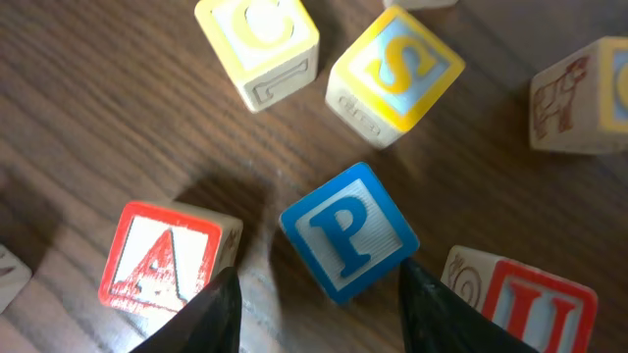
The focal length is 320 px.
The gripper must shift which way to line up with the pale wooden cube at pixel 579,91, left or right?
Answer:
right
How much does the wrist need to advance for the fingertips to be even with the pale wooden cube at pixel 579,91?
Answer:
~32 mm
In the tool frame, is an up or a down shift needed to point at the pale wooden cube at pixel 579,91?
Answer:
up
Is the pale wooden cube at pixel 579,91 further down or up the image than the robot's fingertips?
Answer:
up
